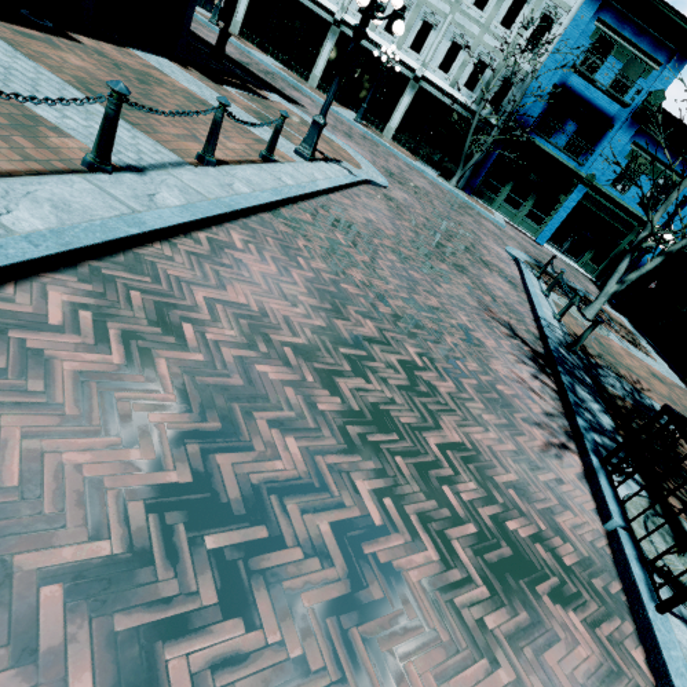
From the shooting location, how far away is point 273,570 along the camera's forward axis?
7.63 feet

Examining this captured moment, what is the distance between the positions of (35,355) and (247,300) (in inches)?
75.8

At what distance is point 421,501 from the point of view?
3.29 meters

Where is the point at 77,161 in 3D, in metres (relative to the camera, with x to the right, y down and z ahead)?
(-2.58, -1.77, 4.64)

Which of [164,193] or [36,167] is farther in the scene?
[164,193]

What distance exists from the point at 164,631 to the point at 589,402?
680 centimetres

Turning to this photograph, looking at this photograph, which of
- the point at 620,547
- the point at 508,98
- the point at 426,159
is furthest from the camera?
the point at 426,159

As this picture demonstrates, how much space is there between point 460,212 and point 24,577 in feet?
59.9

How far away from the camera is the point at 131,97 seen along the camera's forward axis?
23.5ft

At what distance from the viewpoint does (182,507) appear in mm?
2384

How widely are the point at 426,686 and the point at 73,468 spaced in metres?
2.13

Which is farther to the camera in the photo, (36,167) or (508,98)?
(508,98)

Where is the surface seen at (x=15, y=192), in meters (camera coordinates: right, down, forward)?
(-2.51, -1.16, 3.68)

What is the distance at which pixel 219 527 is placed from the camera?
238 cm

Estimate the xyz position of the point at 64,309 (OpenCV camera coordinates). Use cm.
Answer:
(-186, -22, 313)

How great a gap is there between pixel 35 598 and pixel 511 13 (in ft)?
92.0

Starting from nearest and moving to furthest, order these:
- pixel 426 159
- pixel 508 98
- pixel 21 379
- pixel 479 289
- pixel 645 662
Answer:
pixel 21 379 → pixel 645 662 → pixel 479 289 → pixel 508 98 → pixel 426 159

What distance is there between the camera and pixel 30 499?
2089 millimetres

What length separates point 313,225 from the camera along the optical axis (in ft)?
23.5

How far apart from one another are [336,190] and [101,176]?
587 centimetres

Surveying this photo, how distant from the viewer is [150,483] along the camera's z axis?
7.89ft

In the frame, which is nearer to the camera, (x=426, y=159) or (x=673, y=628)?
(x=673, y=628)

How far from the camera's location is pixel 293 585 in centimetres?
231
